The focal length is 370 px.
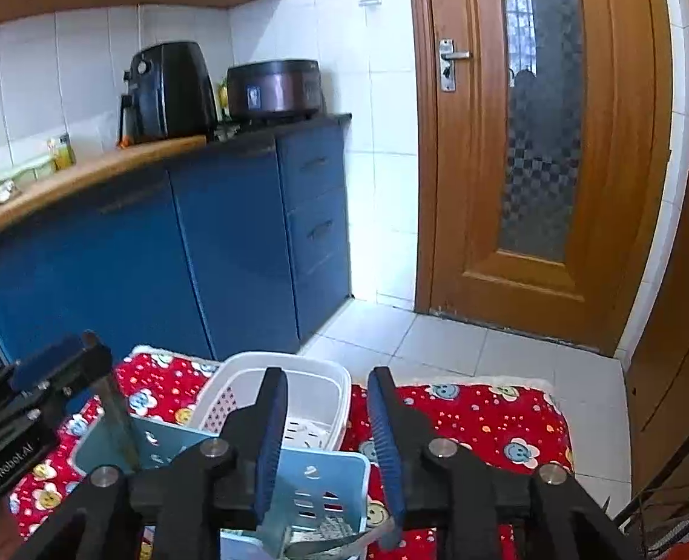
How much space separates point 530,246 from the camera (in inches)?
46.95

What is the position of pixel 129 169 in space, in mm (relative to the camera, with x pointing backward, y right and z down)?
(-593, -400, -210)

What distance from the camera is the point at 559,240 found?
1.131 meters

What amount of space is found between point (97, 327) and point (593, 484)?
50.40 inches

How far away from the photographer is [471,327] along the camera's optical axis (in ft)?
4.679

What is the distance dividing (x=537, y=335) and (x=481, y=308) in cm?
25.7

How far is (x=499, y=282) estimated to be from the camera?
1.300 meters

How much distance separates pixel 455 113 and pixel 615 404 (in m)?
1.127

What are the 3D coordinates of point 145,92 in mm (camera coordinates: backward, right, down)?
(-786, -519, -500)

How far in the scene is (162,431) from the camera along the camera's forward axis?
0.220m

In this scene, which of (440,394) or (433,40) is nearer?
(440,394)

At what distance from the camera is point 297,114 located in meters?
1.086

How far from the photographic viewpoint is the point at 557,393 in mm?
1068

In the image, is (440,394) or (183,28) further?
(183,28)

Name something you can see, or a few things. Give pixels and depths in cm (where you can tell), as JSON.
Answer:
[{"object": "white slotted basket", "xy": [295, 383]}, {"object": "holder", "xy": [318, 480], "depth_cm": 21.1}, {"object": "upright utensil", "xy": [115, 409], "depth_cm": 21.2}, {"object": "metal utensil", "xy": [341, 540]}, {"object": "cloth", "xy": [475, 421], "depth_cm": 35.6}]

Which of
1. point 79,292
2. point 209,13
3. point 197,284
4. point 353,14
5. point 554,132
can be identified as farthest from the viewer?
point 209,13

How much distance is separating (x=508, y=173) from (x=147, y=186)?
1.061 m

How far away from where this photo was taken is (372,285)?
62.60 inches
